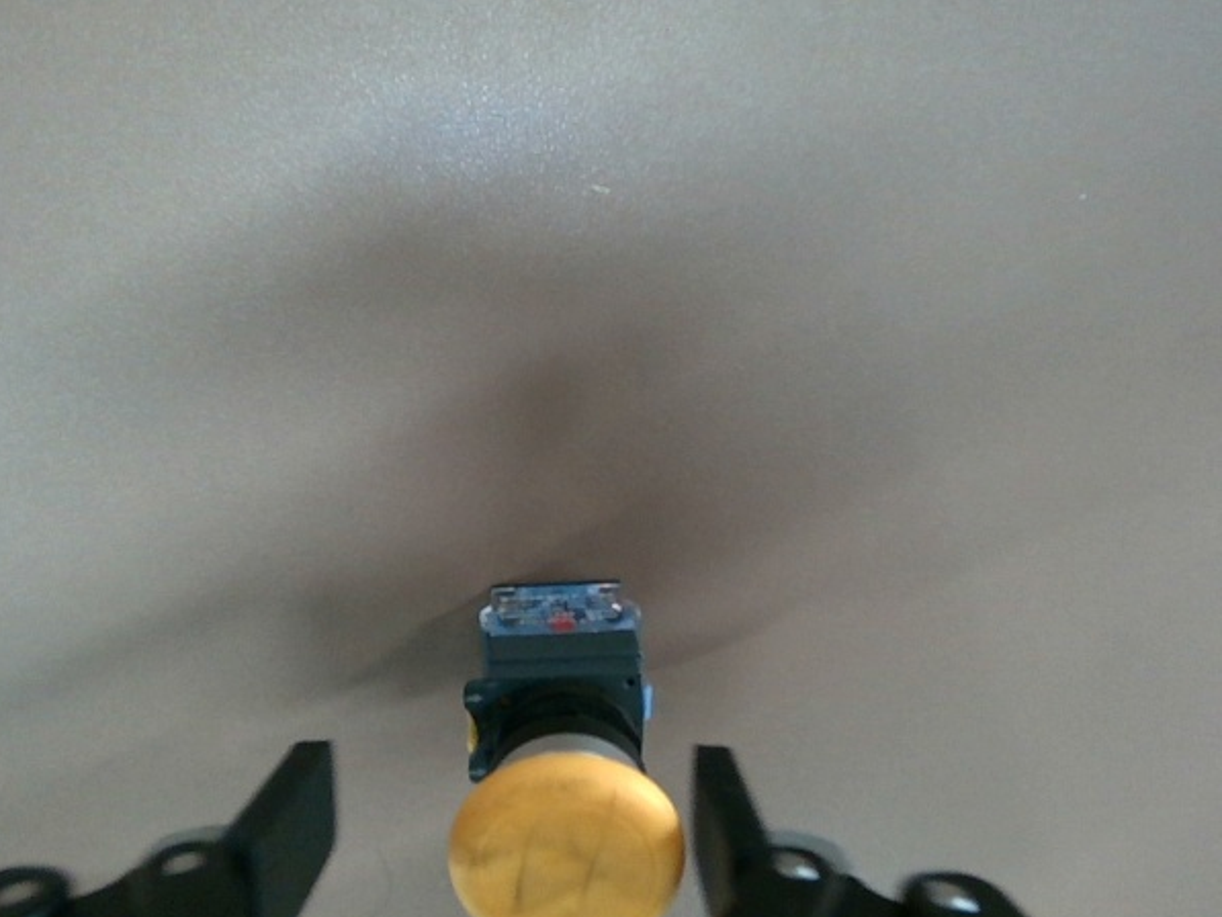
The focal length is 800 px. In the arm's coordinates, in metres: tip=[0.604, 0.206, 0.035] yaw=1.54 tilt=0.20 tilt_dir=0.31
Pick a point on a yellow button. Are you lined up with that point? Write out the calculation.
Yellow button: pixel (570, 842)
Going straight down, the gripper lands at: (520, 780)
Gap right in the picture ≈ 0.007 m
Gap up in the picture ≈ 0.017 m (as if seen from straight overhead; perspective puts the point's pixel below the landing spot)
Picture right, in the arm's axes = (cos(yaw), sin(yaw)) = (cos(1.54), sin(1.54)) = (0.031, 1.000)
Picture up, in the arm's axes = (-sin(yaw), cos(yaw)) = (-1.000, 0.031)
Move = gap right × picture right + gap up × picture up = 0.007 × (0.031, 1.000) + 0.017 × (-1.000, 0.031) = (-0.017, 0.008) m
Target = tip + move = (0.604, 0.206) + (-0.017, 0.008) = (0.587, 0.214) m
Distance to move = √((-0.017)² + 0.008²) = 0.019 m
Lined up (within 0.02 m)? 0.019 < 0.02, so yes
